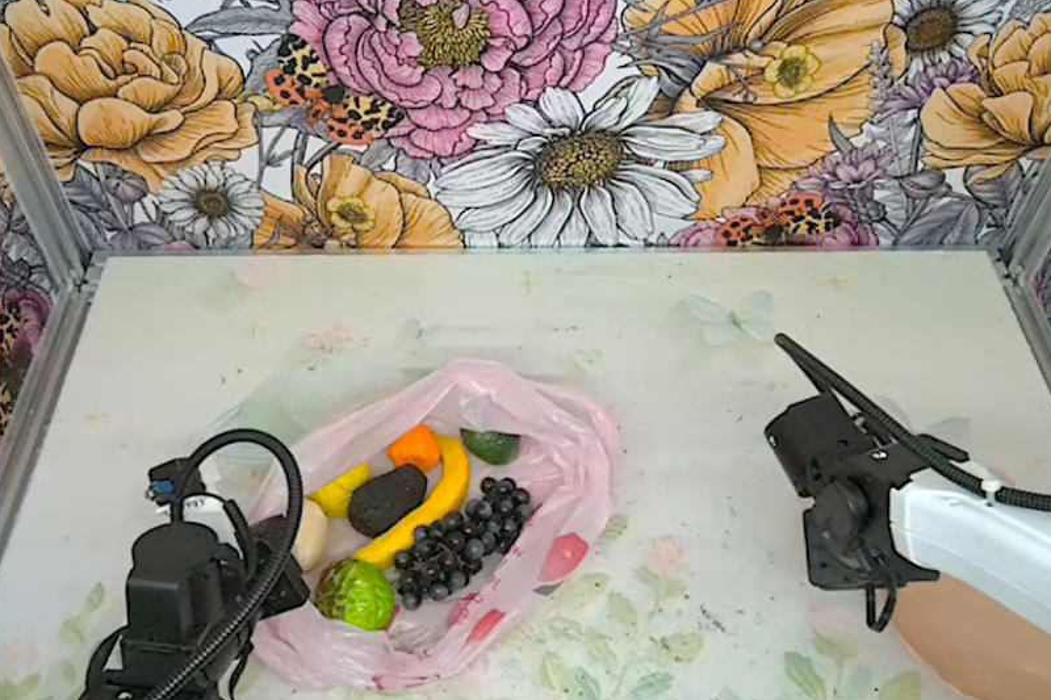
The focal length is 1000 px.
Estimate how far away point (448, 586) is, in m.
0.921
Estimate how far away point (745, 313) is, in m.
1.185
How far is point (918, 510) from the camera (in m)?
0.628
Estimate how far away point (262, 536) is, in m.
0.774
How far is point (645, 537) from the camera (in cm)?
99.1
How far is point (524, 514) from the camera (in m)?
0.957
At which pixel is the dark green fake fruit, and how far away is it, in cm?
(498, 448), 101.1 cm
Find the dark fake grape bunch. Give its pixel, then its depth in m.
(440, 558), 0.930 m
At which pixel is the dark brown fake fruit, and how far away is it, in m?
(382, 499), 0.965 m
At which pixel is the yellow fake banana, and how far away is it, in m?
(457, 465), 1.012 m
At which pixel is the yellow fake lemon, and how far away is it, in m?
(334, 498), 0.964 m
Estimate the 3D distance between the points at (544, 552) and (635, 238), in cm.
50.2
